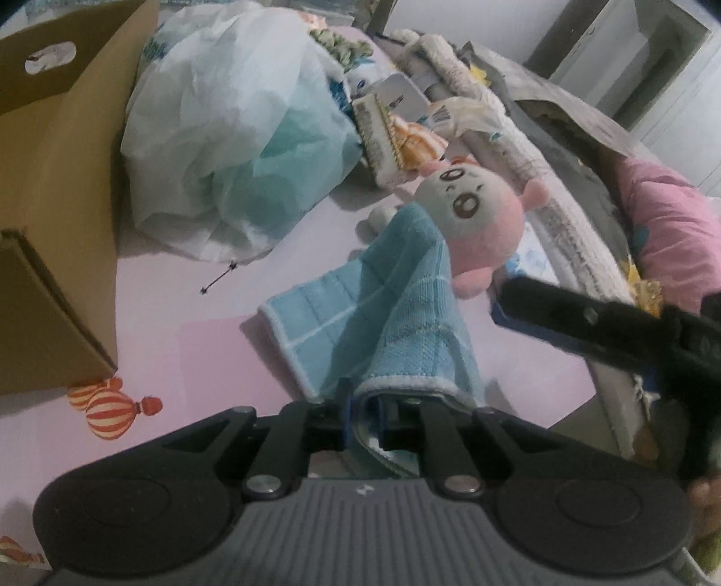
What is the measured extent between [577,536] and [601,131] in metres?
0.878

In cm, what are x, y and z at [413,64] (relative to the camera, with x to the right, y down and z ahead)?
(9.1, -43.8, 49.5)

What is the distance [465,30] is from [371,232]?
2.134 metres

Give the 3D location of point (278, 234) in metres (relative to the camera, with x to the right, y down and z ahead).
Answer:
(-0.054, -0.043, 0.203)

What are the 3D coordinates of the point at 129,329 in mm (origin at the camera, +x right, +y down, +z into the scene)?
(-131, 14, 153)

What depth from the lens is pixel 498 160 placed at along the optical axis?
15.11 inches

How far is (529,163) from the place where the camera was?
36.3cm

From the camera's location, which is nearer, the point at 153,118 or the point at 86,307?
the point at 86,307

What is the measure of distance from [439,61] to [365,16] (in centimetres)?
125.8

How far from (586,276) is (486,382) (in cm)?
20.2

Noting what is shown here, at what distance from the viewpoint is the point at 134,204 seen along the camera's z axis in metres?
0.161

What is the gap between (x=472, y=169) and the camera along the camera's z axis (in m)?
0.225

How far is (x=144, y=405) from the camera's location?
0.139 metres

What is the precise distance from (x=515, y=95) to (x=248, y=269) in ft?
1.882

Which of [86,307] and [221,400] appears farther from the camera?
[221,400]

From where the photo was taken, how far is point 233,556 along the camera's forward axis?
38mm

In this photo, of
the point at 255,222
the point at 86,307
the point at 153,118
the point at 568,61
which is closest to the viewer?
the point at 86,307

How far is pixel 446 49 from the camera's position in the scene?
1.517 ft

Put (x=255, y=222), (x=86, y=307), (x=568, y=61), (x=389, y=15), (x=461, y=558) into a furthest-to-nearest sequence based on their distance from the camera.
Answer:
(x=568, y=61), (x=389, y=15), (x=255, y=222), (x=86, y=307), (x=461, y=558)

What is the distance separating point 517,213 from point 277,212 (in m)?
0.165

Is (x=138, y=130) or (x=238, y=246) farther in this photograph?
(x=238, y=246)

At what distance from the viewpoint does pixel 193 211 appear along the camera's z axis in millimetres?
178

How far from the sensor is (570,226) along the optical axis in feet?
1.084
